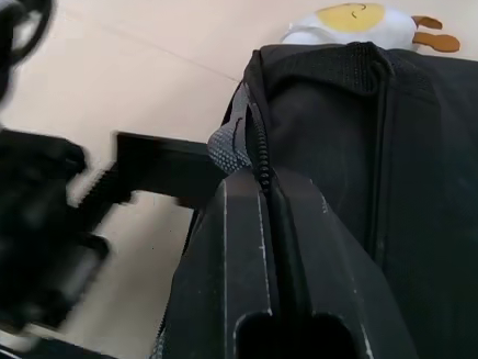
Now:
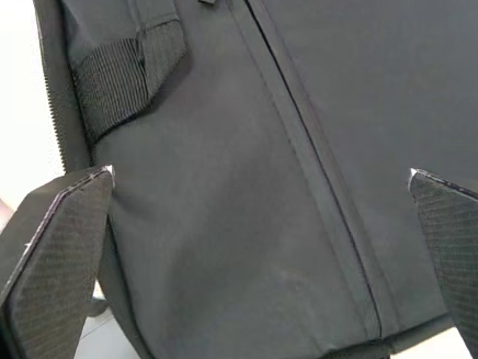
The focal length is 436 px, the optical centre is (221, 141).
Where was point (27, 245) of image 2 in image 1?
on the gripper
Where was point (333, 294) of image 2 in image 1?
out of view
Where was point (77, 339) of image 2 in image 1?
on the gripper
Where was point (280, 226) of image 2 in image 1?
out of view
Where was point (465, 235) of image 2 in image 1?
on the gripper
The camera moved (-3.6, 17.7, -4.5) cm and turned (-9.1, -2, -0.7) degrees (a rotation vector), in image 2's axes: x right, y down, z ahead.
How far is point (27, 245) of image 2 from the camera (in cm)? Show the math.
Same point in image 1: it moves with the camera, so can't triangulate
Depth ≈ 6.8 cm
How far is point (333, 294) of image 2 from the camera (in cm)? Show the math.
Same point in image 1: out of view, so can't triangulate
Depth ≈ 18.8 cm
